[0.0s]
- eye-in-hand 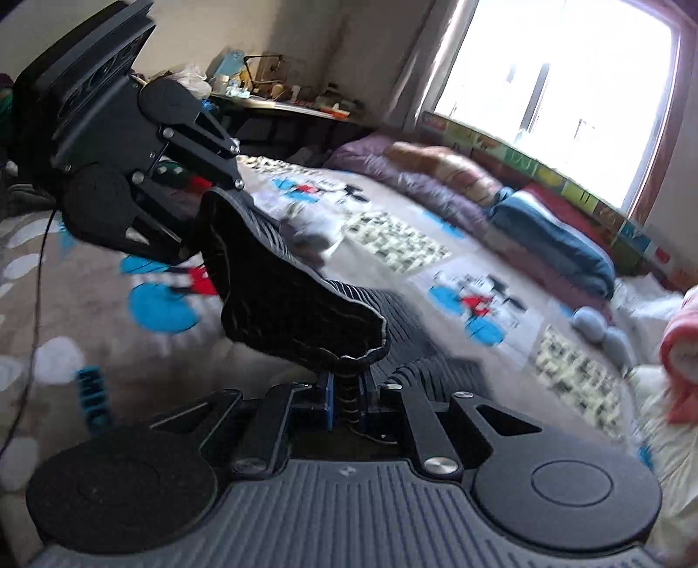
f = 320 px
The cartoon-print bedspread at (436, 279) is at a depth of 70 centimetres.
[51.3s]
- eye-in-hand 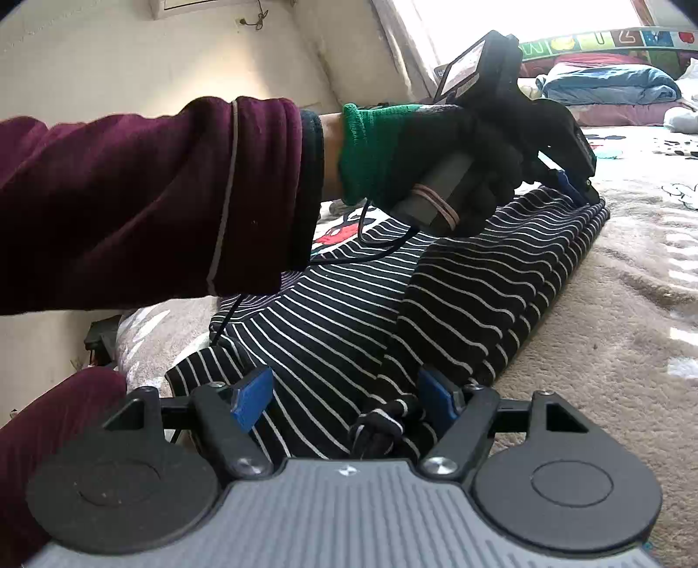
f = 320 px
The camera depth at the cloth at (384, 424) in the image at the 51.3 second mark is 11 centimetres.
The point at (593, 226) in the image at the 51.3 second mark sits 21 centimetres from the camera.
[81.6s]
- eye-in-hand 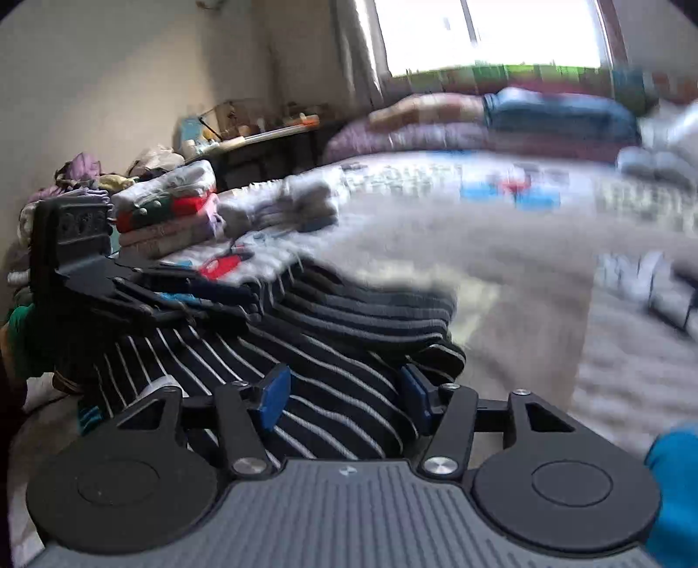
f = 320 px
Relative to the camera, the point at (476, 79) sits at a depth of 117 centimetres.
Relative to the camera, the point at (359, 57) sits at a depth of 139 centimetres.
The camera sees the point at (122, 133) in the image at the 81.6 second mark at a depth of 132 centimetres.
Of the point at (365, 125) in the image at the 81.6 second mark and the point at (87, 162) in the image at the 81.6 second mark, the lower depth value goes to the point at (87, 162) in the image at the 81.6 second mark.
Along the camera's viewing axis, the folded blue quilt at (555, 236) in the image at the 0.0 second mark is 96 centimetres out.
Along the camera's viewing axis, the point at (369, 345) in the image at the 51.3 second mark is 19 centimetres out.
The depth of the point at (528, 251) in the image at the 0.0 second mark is 100 centimetres.
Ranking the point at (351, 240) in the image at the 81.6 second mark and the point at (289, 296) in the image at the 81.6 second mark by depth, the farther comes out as the point at (351, 240) in the image at the 81.6 second mark.
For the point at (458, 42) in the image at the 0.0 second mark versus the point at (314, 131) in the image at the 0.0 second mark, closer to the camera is the point at (458, 42) in the image at the 0.0 second mark.
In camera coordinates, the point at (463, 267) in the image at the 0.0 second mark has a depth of 82 centimetres.
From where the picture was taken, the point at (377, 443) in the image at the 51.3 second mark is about 11 centimetres away.
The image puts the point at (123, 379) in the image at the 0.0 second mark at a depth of 27 centimetres.
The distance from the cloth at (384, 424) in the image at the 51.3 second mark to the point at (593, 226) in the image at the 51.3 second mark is 24 centimetres.
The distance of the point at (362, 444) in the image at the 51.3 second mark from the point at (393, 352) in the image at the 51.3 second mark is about 6 centimetres.
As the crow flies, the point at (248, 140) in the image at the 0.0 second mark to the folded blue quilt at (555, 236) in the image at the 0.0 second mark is 183 centimetres.
